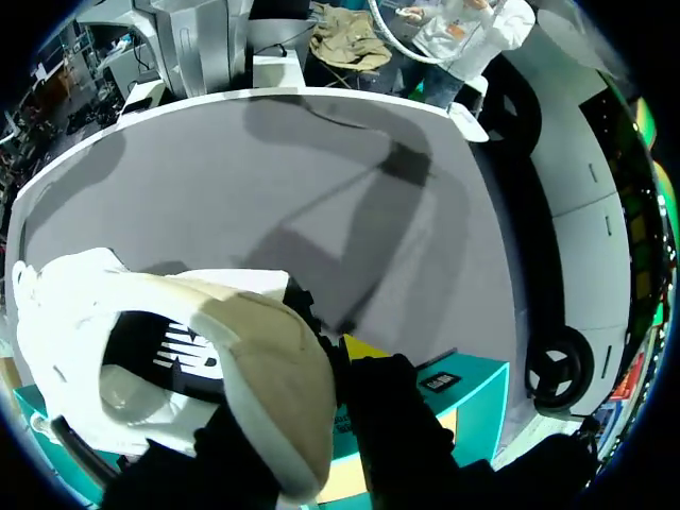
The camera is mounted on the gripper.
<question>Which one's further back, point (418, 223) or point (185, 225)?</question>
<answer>Point (418, 223)</answer>
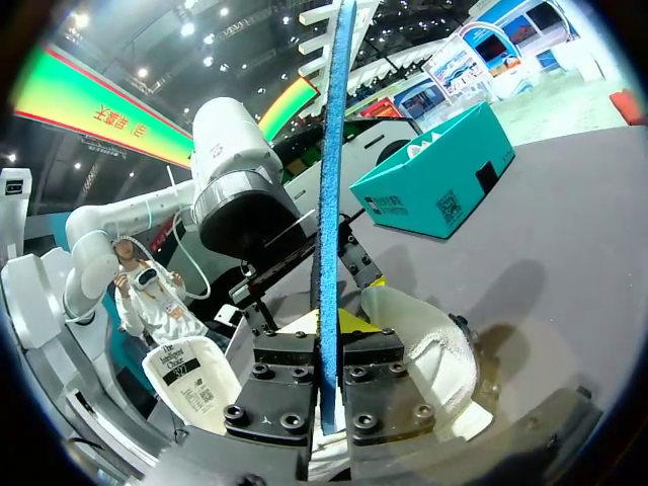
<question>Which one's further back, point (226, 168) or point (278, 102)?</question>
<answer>Point (278, 102)</answer>
